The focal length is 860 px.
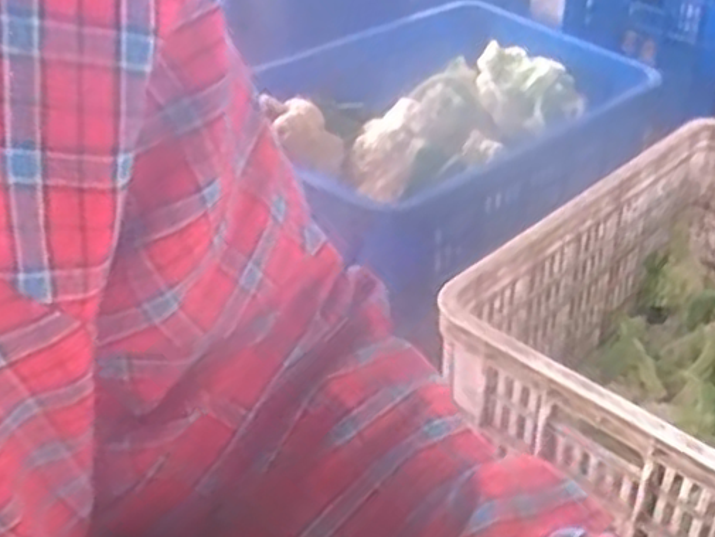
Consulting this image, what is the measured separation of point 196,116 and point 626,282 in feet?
2.717

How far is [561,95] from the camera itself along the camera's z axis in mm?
1160

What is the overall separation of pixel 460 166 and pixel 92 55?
2.779ft

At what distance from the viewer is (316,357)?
32.8 centimetres

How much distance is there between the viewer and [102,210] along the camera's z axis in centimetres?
23.0

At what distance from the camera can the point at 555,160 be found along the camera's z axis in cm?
108.5

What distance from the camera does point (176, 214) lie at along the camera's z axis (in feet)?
0.848

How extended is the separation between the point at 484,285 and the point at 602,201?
0.192 meters

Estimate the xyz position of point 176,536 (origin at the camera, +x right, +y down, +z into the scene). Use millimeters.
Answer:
(-69, 107, 363)

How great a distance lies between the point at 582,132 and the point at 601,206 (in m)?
0.290

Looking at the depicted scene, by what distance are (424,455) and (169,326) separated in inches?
3.87

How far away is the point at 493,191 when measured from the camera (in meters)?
1.004

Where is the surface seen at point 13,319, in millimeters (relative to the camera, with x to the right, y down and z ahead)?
(-77, 13, 227)

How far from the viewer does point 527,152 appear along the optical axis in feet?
3.609

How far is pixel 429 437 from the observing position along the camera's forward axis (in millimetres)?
317

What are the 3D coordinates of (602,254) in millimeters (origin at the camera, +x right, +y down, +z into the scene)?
(269, -17, 923)

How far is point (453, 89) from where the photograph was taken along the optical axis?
3.894 ft

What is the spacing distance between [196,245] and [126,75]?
0.060m
